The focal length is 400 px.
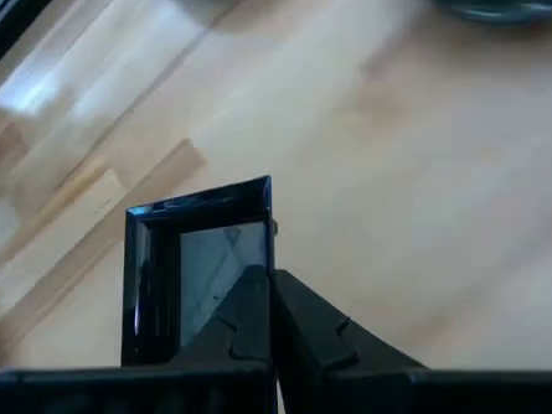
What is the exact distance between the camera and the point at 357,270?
200 mm

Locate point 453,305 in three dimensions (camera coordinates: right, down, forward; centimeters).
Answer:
(7.8, 4.4, 18.5)

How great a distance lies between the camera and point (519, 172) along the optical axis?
0.618 feet

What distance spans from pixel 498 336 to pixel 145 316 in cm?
14.8

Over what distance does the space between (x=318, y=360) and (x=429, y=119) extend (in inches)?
6.64

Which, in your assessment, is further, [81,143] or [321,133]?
[81,143]

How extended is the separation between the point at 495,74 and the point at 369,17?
70 mm

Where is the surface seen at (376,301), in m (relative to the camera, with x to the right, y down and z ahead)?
(0.047, 0.045, 0.194)

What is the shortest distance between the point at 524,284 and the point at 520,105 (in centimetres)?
8.0

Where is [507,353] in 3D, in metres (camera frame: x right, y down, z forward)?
(0.096, 0.062, 0.176)

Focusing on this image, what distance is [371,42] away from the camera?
8.66 inches

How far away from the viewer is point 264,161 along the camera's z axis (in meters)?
0.225

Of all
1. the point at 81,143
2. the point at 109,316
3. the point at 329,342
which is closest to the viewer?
the point at 329,342

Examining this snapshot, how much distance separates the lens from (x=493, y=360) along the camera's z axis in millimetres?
177

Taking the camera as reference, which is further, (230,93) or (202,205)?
(230,93)

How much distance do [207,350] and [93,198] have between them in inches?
8.83

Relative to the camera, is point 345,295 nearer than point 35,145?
Yes

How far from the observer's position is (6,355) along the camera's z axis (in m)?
0.253

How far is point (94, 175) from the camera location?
259 millimetres

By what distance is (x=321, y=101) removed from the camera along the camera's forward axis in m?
0.222

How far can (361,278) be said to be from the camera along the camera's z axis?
0.198m

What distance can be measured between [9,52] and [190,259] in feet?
0.983

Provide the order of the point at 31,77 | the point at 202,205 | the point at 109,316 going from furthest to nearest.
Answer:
1. the point at 31,77
2. the point at 109,316
3. the point at 202,205
